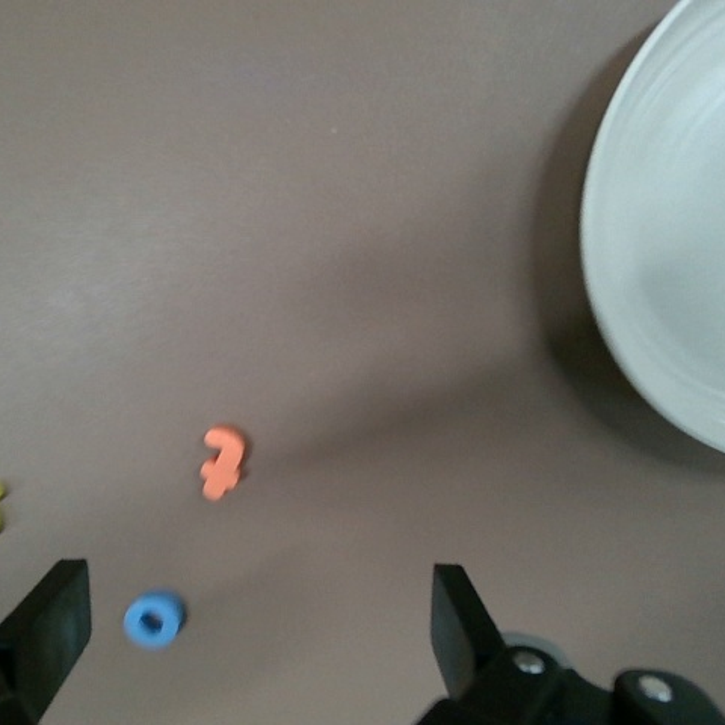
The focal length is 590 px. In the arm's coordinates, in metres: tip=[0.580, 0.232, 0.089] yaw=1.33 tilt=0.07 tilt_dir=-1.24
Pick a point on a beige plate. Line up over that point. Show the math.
Beige plate: at (709, 256)
Where the gripper would land: (290, 467)
Error right in the image ≈ 0.169 m
Error up in the image ≈ 0.089 m
Image right, in the arm's axes = (cos(yaw), sin(yaw)) = (cos(1.33), sin(1.33)) = (0.238, 0.971)
Image up, in the arm's axes = (-sin(yaw), cos(yaw)) = (-0.971, 0.238)
Move = error right × image right + error up × image up = 0.169 × (0.238, 0.971) + 0.089 × (-0.971, 0.238) = (-0.046, 0.185) m
Goal = tip + move = (0.580, 0.232) + (-0.046, 0.185) = (0.534, 0.417) m
Length of the move = √((-0.046)² + 0.185²) = 0.191 m
Lined up already (within 0.02 m)? 0.191 ≥ 0.02, so no
